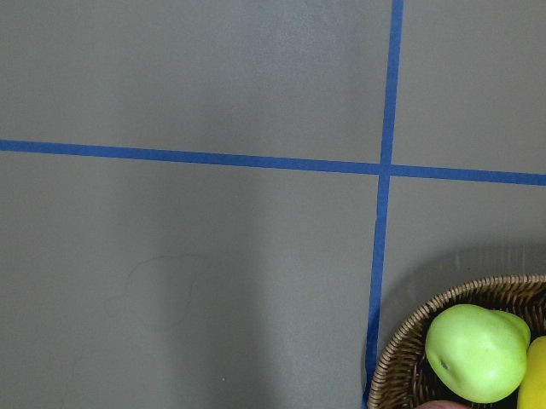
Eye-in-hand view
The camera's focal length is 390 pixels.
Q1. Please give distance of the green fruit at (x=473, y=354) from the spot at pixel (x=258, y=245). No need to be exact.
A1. 190 mm

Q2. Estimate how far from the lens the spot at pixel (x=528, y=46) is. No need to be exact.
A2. 348 mm

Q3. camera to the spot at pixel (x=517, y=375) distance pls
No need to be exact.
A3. 279 mm

